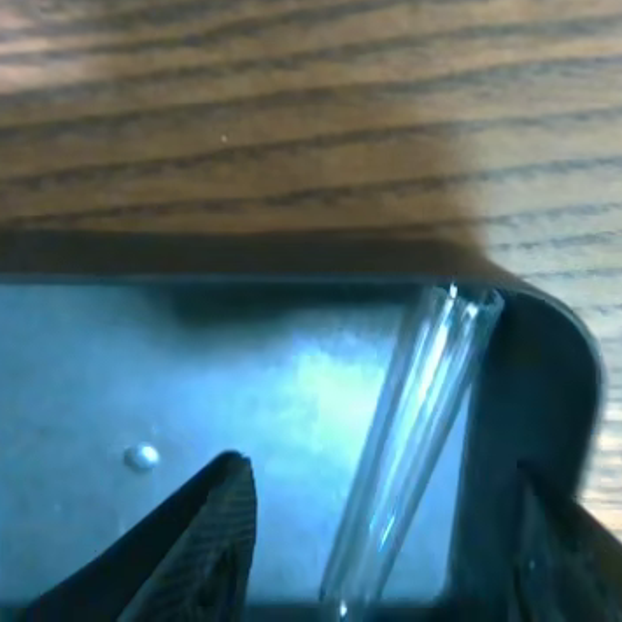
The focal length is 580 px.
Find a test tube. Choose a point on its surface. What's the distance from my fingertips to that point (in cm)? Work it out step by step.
Where the fingertips would meet: pixel (375, 488), depth ≈ 9.9 cm
Test tube: pixel (452, 316), depth ≈ 12.9 cm
Forward = object depth - fingertip depth = 12.9 - 9.9 = 3.0 cm
Right of the fingertips ≈ 1.7 cm
Down from the fingertips ≈ -3.0 cm
Total distance = √(forward² + right² + down²) = √(3.0² + 1.7² + (-3.0)²) = 4.6 cm
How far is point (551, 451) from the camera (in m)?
0.112
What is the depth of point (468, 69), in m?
0.111
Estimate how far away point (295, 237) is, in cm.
12.1
